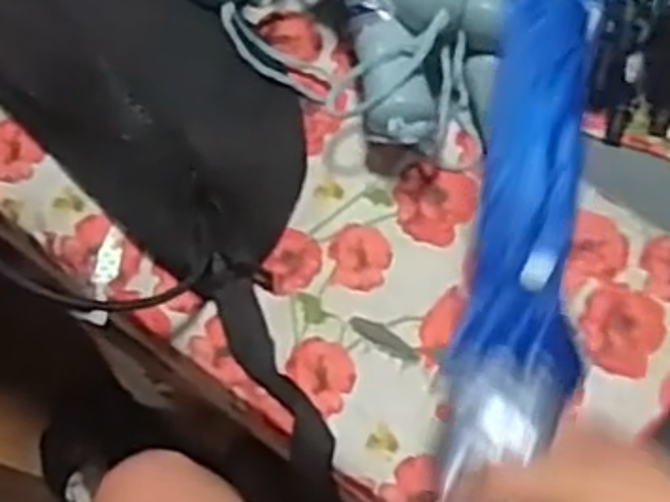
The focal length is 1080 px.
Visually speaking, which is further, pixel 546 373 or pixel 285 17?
pixel 285 17

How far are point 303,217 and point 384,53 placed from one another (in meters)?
0.106

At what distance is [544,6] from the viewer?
21.72 inches

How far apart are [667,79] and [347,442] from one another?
291 millimetres

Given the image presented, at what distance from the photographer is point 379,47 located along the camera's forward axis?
1.968ft

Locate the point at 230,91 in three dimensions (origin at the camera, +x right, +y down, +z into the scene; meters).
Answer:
(-0.063, -0.097, 0.662)

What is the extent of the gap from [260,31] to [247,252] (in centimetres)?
16.0

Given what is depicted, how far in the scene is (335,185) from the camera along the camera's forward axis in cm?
64.0

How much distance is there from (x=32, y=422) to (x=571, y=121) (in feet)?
3.047

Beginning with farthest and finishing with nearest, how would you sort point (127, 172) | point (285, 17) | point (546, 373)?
1. point (285, 17)
2. point (127, 172)
3. point (546, 373)

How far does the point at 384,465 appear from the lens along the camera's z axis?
22.72 inches

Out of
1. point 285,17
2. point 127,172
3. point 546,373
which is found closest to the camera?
point 546,373

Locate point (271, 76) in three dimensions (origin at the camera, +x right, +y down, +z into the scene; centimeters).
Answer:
(-3.8, -10.6, 65.8)

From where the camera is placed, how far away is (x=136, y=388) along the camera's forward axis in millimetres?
1266

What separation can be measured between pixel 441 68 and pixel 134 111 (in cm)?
16.9

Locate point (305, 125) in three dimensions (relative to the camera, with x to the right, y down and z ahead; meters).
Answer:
(-0.017, -0.076, 0.651)

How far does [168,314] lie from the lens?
0.608 m

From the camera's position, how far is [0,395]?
1281 mm

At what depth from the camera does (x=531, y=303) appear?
18.68 inches

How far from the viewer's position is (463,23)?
23.77 inches

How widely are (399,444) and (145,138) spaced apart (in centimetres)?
21.2
